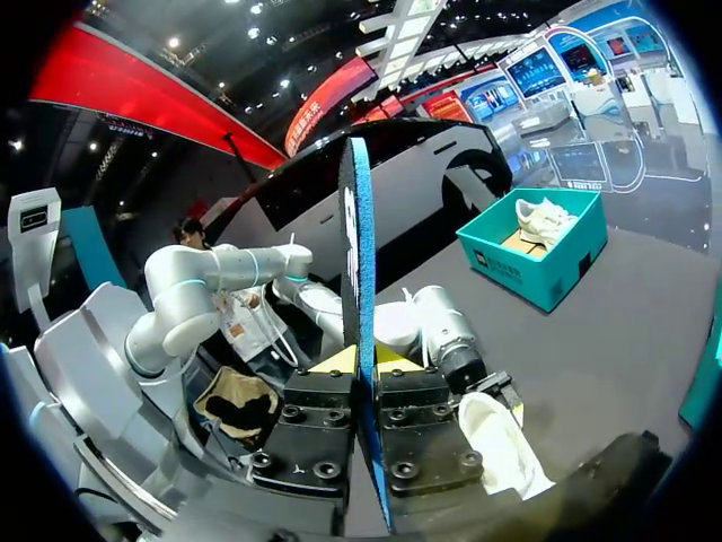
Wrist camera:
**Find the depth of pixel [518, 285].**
About 0.48 m from the camera.

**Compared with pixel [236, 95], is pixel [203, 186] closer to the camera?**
no

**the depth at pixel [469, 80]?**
4.78 m, roughly.

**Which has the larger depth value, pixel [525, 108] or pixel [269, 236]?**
Pixel [525, 108] is the farther one.

